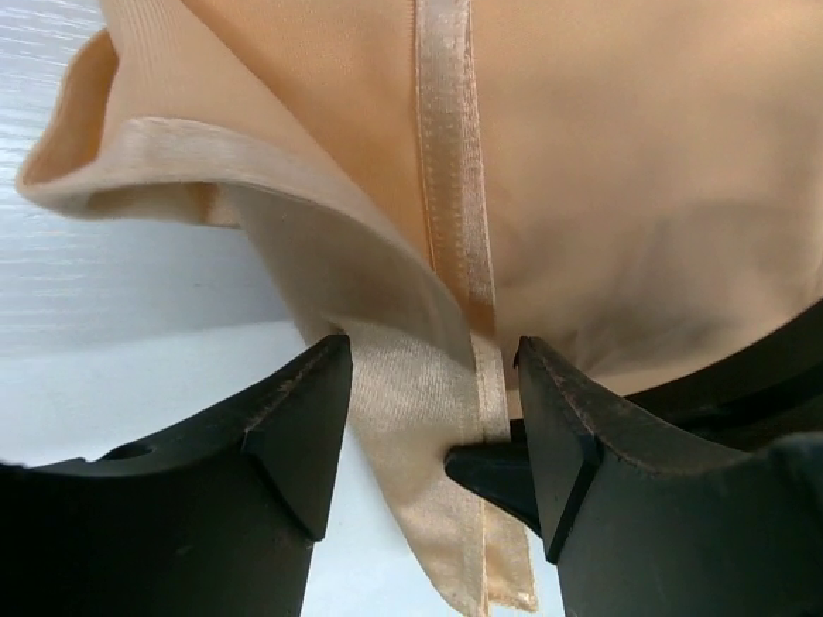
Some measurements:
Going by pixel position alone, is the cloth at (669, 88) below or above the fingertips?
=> In the 2D image, the cloth at (669, 88) is above the fingertips.
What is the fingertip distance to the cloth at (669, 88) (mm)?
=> It measures 102mm.
